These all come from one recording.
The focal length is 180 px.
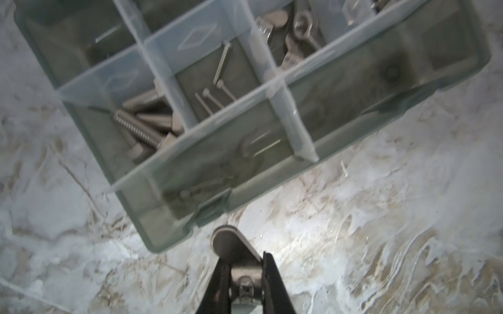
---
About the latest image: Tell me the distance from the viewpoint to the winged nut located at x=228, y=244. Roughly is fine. Roughly 9 centimeters
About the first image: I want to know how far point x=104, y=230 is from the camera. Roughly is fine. Roughly 19 centimeters
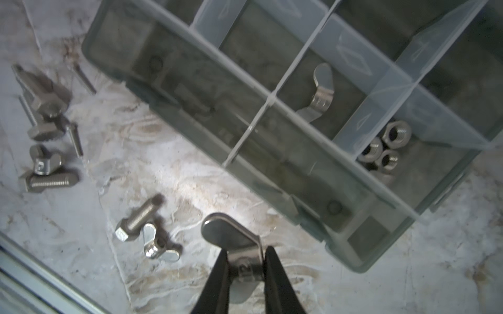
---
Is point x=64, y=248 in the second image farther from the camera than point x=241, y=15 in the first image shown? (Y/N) Y
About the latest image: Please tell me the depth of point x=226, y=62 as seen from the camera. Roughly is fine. Roughly 13 centimeters
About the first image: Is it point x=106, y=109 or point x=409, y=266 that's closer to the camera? Point x=106, y=109
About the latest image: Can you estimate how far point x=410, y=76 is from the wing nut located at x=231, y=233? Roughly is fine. Roughly 15 centimeters
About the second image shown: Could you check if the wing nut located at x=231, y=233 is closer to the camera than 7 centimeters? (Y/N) N
